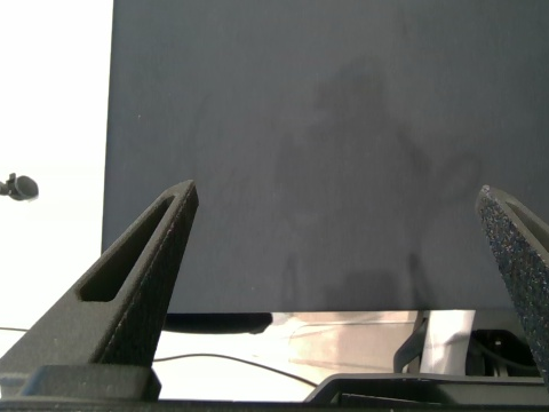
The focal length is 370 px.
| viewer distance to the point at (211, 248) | 343 mm |
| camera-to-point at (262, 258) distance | 331 mm |
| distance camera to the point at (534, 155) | 287 mm |
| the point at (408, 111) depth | 316 mm |
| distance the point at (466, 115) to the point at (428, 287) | 150 mm |
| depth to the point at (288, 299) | 321 mm |
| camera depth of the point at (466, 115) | 304 mm |
